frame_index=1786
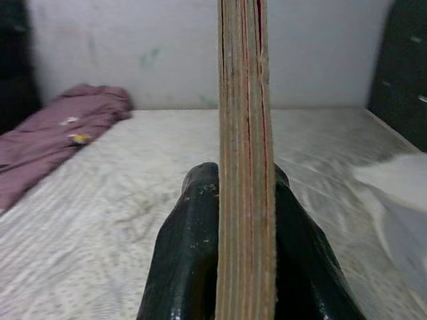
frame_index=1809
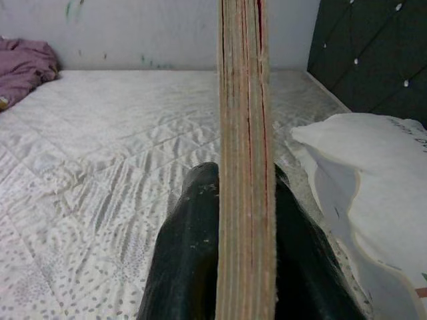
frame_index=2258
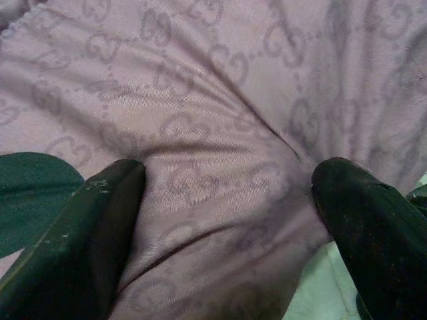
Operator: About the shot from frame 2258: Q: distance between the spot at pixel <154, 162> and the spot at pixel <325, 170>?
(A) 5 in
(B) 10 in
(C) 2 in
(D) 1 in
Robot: C
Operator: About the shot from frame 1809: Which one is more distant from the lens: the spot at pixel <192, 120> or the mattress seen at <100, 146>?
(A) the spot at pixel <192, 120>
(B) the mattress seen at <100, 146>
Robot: A
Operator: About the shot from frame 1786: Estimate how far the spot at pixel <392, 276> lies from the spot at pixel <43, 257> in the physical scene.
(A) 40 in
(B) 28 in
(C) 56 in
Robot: B
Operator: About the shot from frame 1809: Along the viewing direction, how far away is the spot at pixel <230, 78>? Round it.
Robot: 3 in
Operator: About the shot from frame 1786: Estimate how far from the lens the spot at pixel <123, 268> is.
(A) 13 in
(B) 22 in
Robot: B
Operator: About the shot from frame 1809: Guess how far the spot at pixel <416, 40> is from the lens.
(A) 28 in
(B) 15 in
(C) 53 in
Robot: A
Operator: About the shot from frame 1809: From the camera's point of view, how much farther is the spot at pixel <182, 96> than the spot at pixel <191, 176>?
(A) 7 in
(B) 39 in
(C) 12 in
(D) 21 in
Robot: B
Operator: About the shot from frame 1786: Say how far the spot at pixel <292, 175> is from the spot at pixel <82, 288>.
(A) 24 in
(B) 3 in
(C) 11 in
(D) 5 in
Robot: A
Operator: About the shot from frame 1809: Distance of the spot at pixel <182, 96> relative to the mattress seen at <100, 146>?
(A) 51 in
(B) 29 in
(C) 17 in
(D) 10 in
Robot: C
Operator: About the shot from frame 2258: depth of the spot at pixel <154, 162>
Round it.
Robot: 4 in
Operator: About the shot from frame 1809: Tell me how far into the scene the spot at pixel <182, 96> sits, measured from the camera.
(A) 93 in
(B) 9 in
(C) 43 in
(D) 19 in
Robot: C
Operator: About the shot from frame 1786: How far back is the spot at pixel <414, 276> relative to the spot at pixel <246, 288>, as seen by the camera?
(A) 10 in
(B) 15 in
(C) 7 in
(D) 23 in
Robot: B
